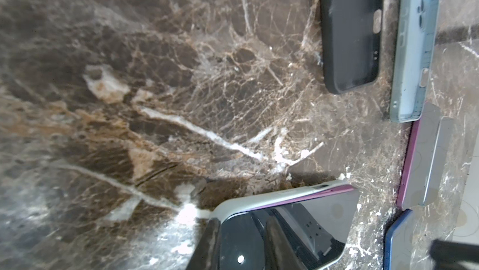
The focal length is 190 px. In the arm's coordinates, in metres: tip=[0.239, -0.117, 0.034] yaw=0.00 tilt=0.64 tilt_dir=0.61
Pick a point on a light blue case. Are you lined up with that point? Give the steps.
Light blue case: at (419, 2)
Where the gripper would land if lowered vertically: (228, 217)
Offset right in the picture ~ 0.263 m
Offset up in the picture ~ 0.168 m
Picture right, in the arm's axes = (cos(yaw), sin(yaw)) = (cos(0.00), sin(0.00)) = (1.000, 0.000)
Picture up, in the arm's axes = (-sin(yaw), cos(yaw)) = (0.000, 1.000)
Move = offset right * picture right + offset up * picture up = 0.263 * (1.000, 0.000) + 0.168 * (0.000, 1.000) = (0.263, 0.168) m
New position = tip + move = (0.239, -0.117) + (0.263, 0.168) = (0.502, 0.051) m
Distance to move = sqrt(0.263**2 + 0.168**2) = 0.312 m
Lined up (within 0.02 m)? 0.312 >= 0.02, so no
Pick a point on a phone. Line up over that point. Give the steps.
Phone: at (313, 212)
Where the gripper would land if lowered vertically: (228, 217)
Offset right in the picture ~ 0.073 m
Offset up in the picture ~ -0.018 m, after correcting for the viewing angle (in raw pixels, the point is above the landing spot)
Picture right, in the arm's axes = (cos(yaw), sin(yaw)) = (cos(0.00), sin(0.00)) = (1.000, 0.000)
Picture up, in the arm's axes = (-sin(yaw), cos(yaw)) = (0.000, 1.000)
Move = offset right * picture right + offset up * picture up = 0.073 * (1.000, 0.000) + (-0.018) * (0.000, 1.000) = (0.073, -0.018) m
New position = tip + move = (0.239, -0.117) + (0.073, -0.018) = (0.312, -0.135) m
Distance to move = sqrt(0.073**2 + (-0.018)**2) = 0.075 m
Lined up before moving (within 0.02 m)? 0.075 >= 0.02, so no
